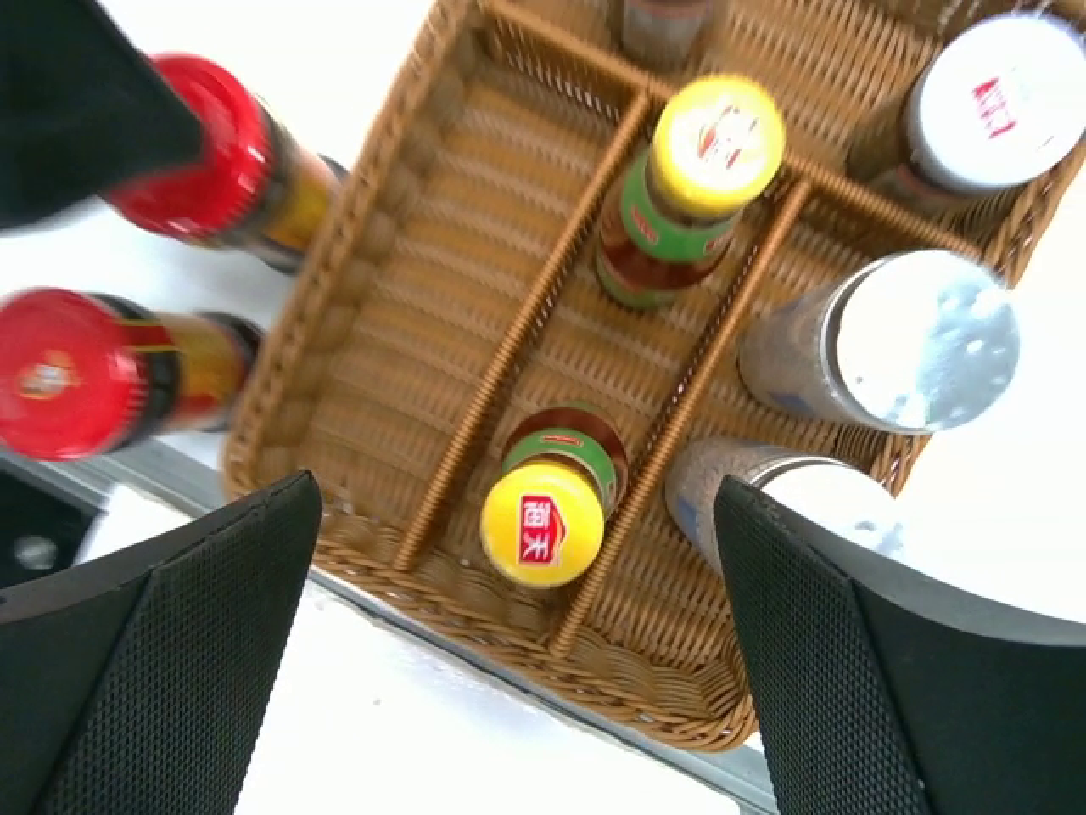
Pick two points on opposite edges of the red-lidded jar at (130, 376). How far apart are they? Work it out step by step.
Real span ≈ 5.6 cm
Opposite edges: (130, 303), (130, 444)
Span in pixels = 444 - 303 = 141 px
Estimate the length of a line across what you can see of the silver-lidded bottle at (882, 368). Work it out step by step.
Real span ≈ 5.3 cm
Opposite edges: (863, 268), (895, 431)
Span in pixels = √((895 - 863)² + (431 - 268)²) = 166 px
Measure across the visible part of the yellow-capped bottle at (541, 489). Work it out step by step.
Real span ≈ 3.0 cm
Opposite edges: (503, 476), (608, 514)
Span in pixels = √((608 - 503)² + (514 - 476)²) = 112 px
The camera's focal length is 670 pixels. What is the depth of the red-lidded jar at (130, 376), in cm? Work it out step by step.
Depth = focal length × real span / span in pixels = 670 × 5.6 / 141 = 26.6 cm
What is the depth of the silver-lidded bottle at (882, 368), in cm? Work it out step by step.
Depth = focal length × real span / span in pixels = 670 × 5.3 / 166 = 21.4 cm
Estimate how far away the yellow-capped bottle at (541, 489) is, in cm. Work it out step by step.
Depth = focal length × real span / span in pixels = 670 × 3.0 / 112 = 17.9 cm
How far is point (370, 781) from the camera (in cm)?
39.0
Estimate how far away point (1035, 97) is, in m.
0.250
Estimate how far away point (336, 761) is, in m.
0.390
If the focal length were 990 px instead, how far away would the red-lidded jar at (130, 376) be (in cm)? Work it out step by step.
Depth = focal length × real span / span in pixels = 990 × 5.6 / 141 = 39.3 cm
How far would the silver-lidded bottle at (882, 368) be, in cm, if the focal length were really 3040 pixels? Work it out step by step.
Depth = focal length × real span / span in pixels = 3040 × 5.3 / 166 = 97.1 cm
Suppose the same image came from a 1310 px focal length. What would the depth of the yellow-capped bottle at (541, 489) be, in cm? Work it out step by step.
Depth = focal length × real span / span in pixels = 1310 × 3.0 / 112 = 35.1 cm
